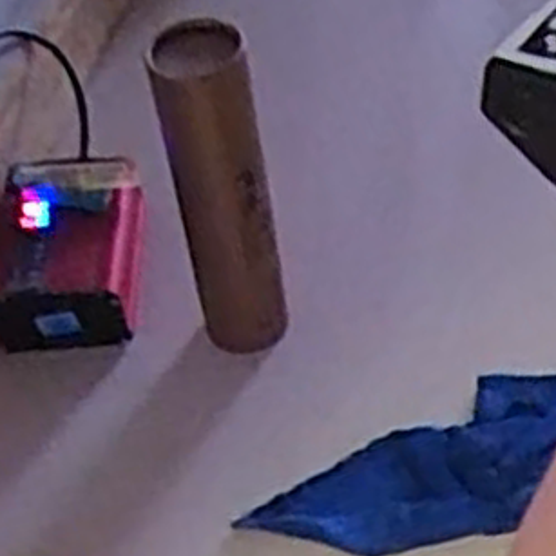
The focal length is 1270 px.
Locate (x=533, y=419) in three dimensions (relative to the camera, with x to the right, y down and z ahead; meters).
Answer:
(0.153, 0.085, 0.753)

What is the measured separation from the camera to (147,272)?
869 mm

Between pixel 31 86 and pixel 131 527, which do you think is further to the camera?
pixel 31 86

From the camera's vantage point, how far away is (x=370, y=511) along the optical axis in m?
0.740

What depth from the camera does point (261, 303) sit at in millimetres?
827

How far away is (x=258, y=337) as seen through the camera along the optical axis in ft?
2.769

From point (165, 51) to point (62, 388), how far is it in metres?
0.256

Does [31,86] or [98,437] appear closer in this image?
[98,437]

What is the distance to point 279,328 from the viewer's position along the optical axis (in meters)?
0.843

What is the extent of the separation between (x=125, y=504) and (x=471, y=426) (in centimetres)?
21.8

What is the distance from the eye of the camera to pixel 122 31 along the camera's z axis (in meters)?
1.089

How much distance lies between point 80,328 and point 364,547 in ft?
0.831

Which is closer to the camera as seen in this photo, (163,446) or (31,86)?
(163,446)

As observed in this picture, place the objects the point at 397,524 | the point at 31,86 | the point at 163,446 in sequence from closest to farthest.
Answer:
the point at 397,524 → the point at 163,446 → the point at 31,86

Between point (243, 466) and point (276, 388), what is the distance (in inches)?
2.50

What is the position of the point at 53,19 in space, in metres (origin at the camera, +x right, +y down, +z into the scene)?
(-0.172, -0.199, 0.993)

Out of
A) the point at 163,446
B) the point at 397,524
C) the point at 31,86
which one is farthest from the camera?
the point at 31,86

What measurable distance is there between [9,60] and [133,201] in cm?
16.0

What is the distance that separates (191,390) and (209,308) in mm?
57

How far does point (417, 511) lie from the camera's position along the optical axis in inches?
28.94

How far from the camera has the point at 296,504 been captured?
29.70 inches

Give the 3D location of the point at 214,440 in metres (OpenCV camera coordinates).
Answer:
(-0.040, 0.102, 0.796)

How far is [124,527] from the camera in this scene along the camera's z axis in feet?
2.526
